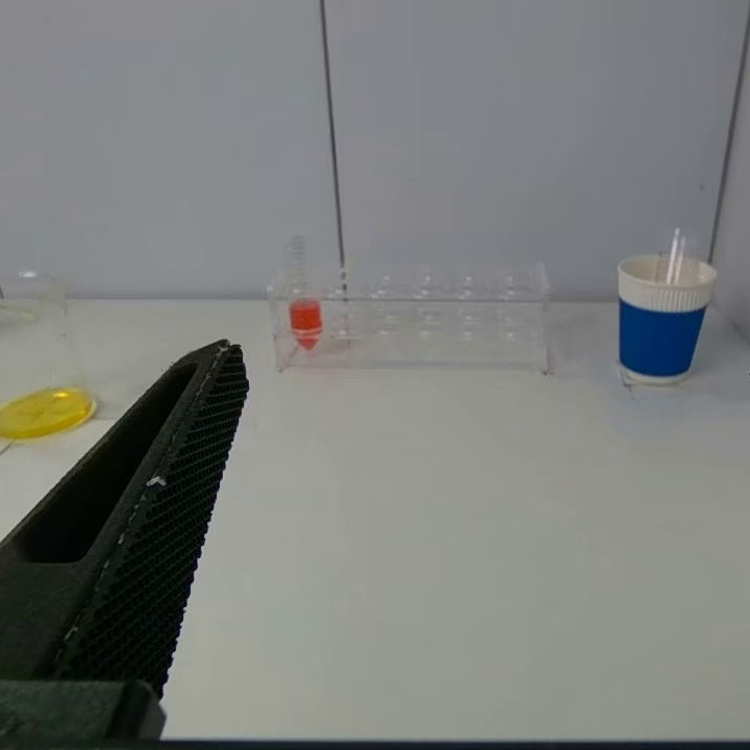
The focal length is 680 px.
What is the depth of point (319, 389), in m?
0.556
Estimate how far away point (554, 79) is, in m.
0.653
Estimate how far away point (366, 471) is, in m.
0.452
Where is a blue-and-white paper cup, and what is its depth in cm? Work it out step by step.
Position in the image: (663, 308)
Edges: (620, 319), (702, 319)
Span in the image = 702 − 620 = 82 px
Real span ≈ 6.3 cm
Distance from the camera = focal length × real span ÷ span in the image = 680 × 6.3 ÷ 82 = 52.2 cm
